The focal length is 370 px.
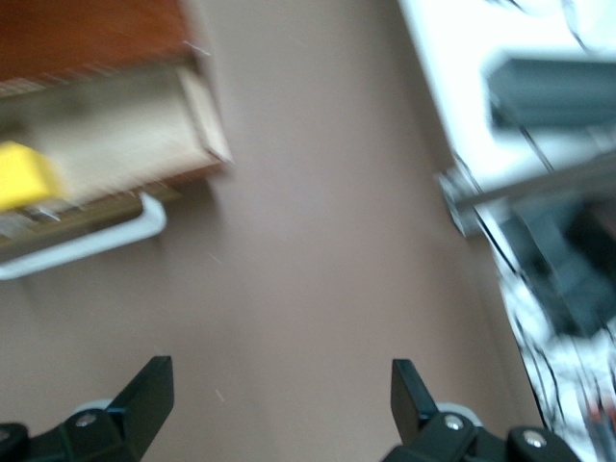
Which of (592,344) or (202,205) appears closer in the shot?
(202,205)

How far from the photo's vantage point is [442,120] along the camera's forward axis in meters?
0.610

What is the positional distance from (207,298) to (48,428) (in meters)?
0.248

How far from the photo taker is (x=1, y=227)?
0.384m

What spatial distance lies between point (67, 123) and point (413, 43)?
52.1 cm

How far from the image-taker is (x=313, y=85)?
573 mm

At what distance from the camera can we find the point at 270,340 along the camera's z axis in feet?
1.726

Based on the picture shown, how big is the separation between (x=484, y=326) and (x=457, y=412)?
0.548 meters

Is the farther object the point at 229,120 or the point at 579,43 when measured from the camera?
the point at 579,43

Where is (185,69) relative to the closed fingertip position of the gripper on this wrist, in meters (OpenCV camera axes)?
(-0.117, -0.225, 0.213)

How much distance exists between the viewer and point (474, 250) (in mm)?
600

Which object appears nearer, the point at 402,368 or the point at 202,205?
the point at 402,368

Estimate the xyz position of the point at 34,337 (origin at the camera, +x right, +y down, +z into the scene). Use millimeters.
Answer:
(-353, 134, 471)

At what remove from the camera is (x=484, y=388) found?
58.2cm

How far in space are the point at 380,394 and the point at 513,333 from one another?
0.243 meters

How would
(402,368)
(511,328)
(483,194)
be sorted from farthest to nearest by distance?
1. (511,328)
2. (483,194)
3. (402,368)

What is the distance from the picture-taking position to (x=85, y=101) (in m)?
0.388

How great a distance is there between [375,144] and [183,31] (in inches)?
13.12

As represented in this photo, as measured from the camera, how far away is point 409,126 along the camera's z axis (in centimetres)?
59.8

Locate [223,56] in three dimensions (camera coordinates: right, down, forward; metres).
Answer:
(-0.129, -0.262, 0.550)

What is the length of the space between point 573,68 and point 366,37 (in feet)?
1.126

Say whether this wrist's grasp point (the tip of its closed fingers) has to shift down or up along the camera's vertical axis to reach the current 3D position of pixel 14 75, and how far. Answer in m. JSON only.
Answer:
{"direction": "up", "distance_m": 0.190}

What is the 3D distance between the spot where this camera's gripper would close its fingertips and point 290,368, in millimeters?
388

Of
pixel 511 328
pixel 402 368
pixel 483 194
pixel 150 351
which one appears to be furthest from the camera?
pixel 511 328

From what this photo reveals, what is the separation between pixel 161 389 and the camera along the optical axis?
0.138 meters

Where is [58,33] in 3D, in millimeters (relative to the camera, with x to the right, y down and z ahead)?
(-215, -170, 315)

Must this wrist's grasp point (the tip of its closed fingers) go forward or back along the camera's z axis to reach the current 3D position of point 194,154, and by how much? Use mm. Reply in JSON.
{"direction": "forward", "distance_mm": 251}
